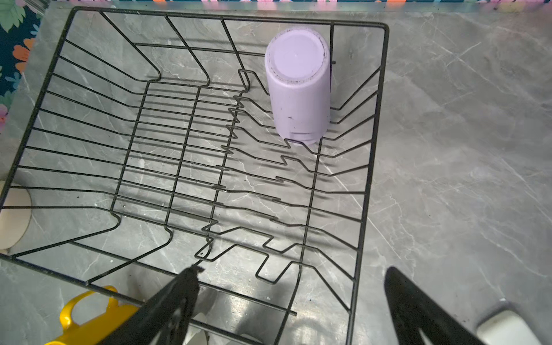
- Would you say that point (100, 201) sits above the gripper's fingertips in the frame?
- Yes
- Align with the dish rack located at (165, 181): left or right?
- Left
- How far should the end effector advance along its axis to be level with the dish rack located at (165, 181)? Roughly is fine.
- Around 24 cm
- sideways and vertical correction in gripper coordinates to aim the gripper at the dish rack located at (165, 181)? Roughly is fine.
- Left: 22 cm, down: 9 cm
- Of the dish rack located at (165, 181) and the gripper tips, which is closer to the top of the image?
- The dish rack located at (165, 181)
